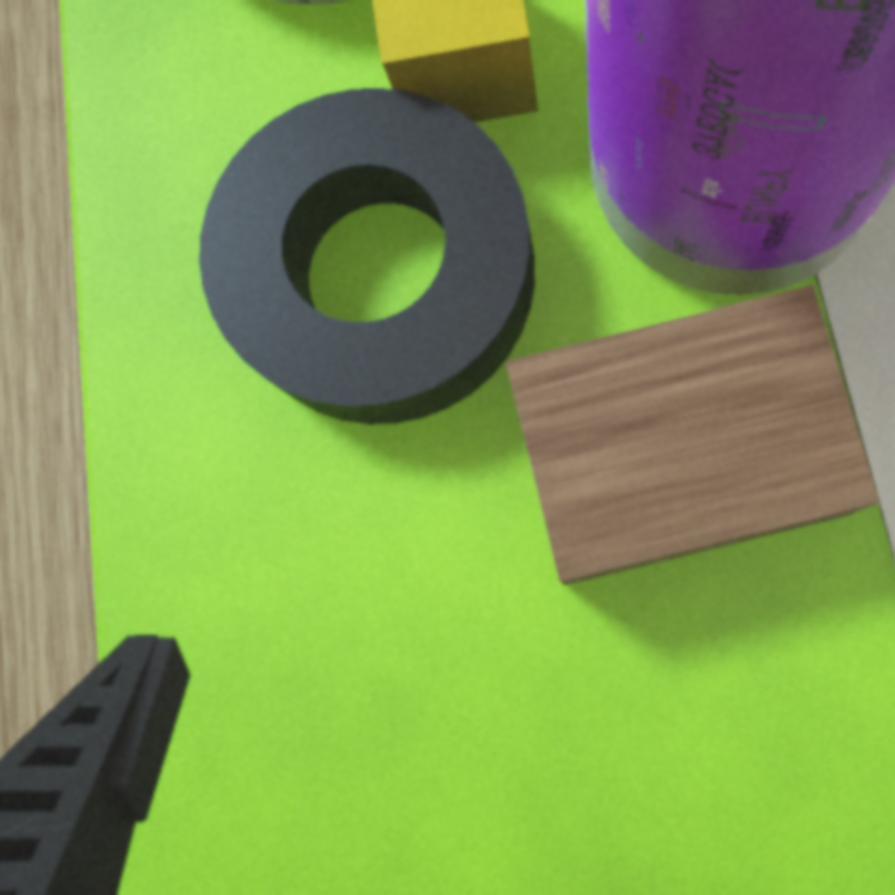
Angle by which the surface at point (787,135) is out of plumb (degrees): 0
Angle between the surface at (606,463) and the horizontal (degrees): 0
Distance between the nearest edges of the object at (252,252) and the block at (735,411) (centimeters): 0.6
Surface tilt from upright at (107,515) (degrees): 90
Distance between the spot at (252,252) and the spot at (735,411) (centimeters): 9.7
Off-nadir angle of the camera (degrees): 13
